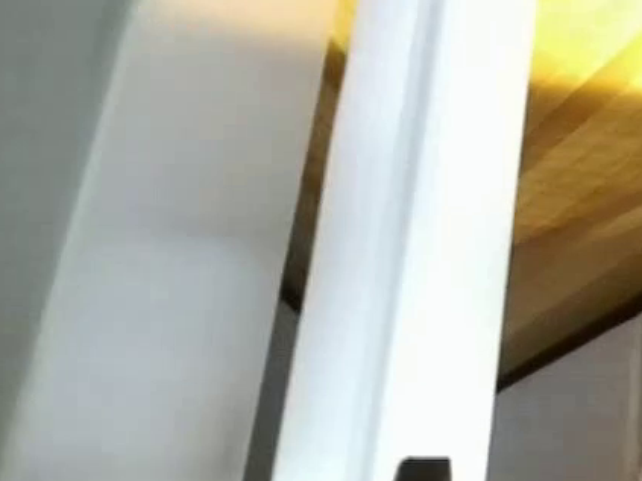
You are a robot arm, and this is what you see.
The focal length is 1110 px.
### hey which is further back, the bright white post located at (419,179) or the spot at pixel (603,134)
That would be the spot at pixel (603,134).

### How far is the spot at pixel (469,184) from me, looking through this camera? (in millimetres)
Its depth is about 1080mm.

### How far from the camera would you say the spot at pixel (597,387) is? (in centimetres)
Close to 319.1cm.

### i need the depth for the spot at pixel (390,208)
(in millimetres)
1065mm.

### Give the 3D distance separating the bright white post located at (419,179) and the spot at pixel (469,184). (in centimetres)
Just about 5.6cm.

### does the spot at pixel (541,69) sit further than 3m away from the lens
No

